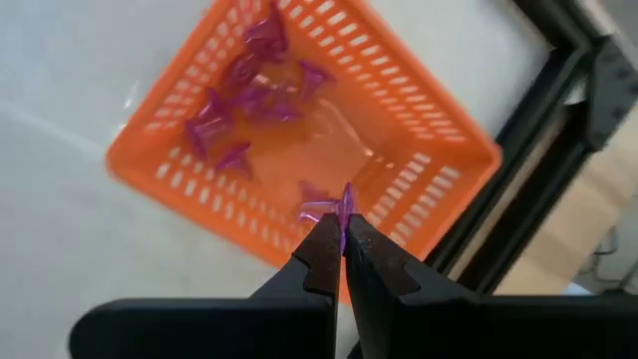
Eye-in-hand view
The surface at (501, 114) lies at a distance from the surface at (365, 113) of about 10.9 cm.
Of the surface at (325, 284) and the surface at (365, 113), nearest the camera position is the surface at (325, 284).
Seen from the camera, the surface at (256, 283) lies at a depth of 22.3 cm.
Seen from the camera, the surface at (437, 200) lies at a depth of 18.5 cm.
